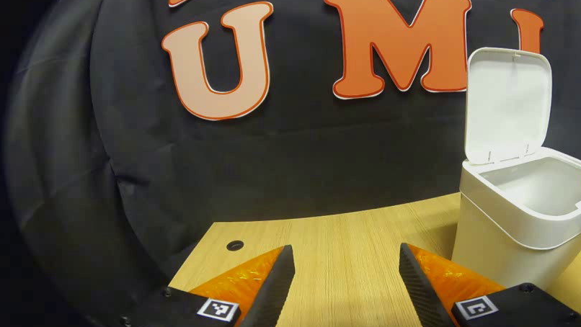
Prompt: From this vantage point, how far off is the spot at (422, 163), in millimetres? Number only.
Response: 565

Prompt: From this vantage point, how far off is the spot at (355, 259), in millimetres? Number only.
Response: 526

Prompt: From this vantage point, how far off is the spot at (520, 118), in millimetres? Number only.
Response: 218

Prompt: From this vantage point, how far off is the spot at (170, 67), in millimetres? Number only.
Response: 527

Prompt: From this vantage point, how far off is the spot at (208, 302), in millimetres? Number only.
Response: 75

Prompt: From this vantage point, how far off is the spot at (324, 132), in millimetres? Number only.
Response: 558

